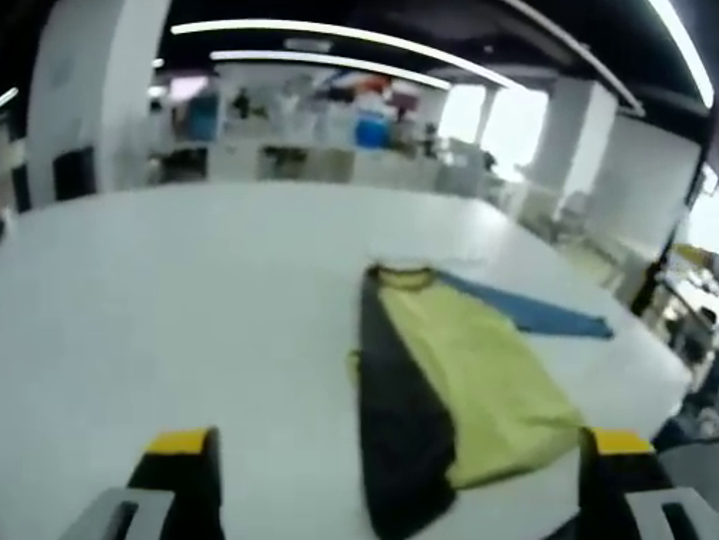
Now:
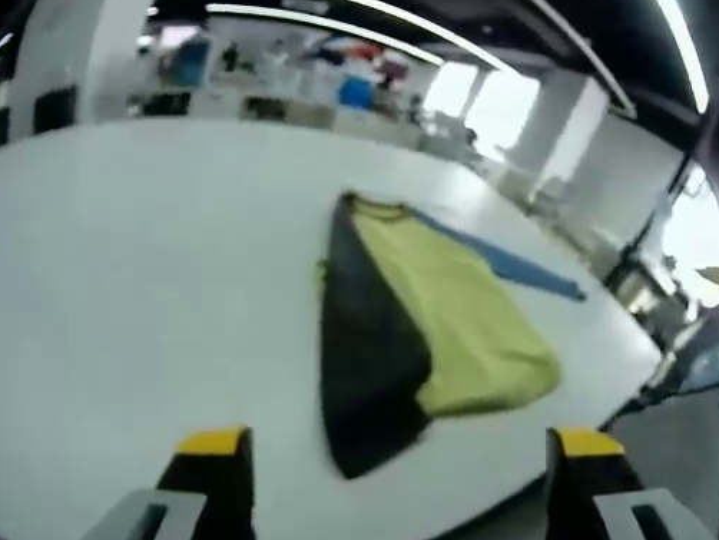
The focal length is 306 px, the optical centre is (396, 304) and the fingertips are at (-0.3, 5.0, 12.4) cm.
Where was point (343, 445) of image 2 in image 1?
[381, 519]
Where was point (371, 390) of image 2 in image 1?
[405, 473]
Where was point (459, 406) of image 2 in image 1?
[483, 477]
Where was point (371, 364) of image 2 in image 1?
[403, 450]
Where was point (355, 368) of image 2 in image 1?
[390, 454]
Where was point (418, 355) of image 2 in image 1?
[445, 434]
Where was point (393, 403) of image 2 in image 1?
[424, 482]
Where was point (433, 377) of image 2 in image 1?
[459, 454]
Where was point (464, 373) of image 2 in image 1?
[488, 445]
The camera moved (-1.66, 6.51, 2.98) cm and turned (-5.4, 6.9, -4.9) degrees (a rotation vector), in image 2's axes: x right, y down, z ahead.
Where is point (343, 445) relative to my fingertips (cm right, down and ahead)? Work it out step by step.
In image 1: (381, 519)
Lens distortion: too large to triangulate
Estimated depth ≈ 19.8 cm
Right of the camera ≈ -3.8 cm
Down from the camera ≈ 10.0 cm
Offset = (right, down, depth) − fingertips = (-3.8, 10.0, 19.8) − (-0.3, 5.0, 12.4) = (-3.5, 5.0, 7.4) cm
Between the fingers? no
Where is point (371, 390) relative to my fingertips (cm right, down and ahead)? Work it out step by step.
In image 1: (405, 473)
Lens distortion: too large to triangulate
Estimated depth ≈ 24.0 cm
Right of the camera ≈ -2.0 cm
Down from the camera ≈ 7.0 cm
Offset = (right, down, depth) − fingertips = (-2.0, 7.0, 24.0) − (-0.3, 5.0, 12.4) = (-1.7, 2.0, 11.6) cm
Between the fingers? no
